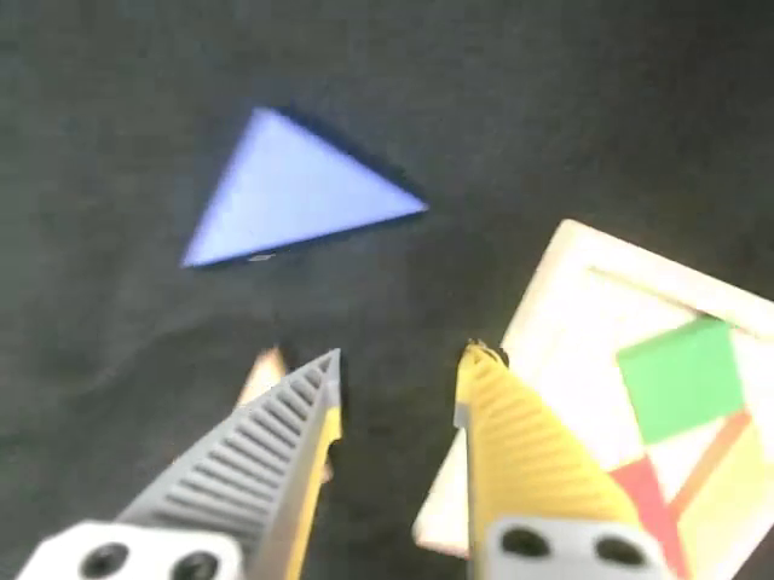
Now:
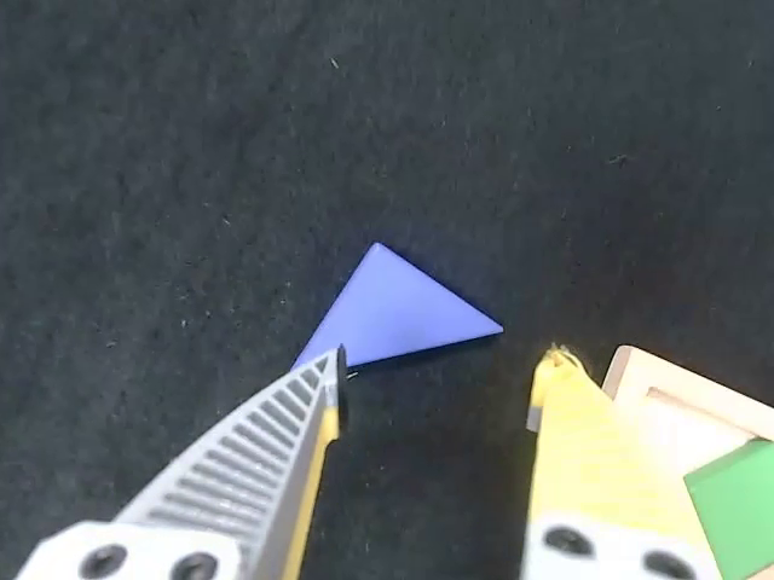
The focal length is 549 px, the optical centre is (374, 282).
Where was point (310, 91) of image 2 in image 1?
out of view
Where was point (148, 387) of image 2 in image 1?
[40, 278]
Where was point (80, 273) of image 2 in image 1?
out of view
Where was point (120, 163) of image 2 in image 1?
out of view
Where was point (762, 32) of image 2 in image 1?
out of view
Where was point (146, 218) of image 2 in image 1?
out of view
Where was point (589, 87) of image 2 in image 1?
out of view
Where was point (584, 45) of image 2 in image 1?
out of view
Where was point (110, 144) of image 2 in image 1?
out of view
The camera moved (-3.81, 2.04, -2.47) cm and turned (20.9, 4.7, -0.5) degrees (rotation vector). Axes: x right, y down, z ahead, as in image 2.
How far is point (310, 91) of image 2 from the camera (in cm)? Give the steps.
Same point in image 1: out of view, so can't triangulate
Depth by eye ~ 16.9 cm
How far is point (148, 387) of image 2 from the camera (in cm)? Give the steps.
Same point in image 1: (40, 278)
Lens distortion: small
With the camera's turn undone = (40, 278) rotated by (-20.9, -4.7, 0.5) degrees = (-52, 490)
Shift in x = -52 - 148 = -200 px
Pixels from centre = -52 - 374 = -426 px
Depth = (focal length * move right - pixels from centre * move ahead) / shift = (549 * (-3.81) - (-426) * (-2.47)) / (-200) = (-2091.69 - 1052.22) / (-200) = -3143.91 / (-200) = 15.7 cm
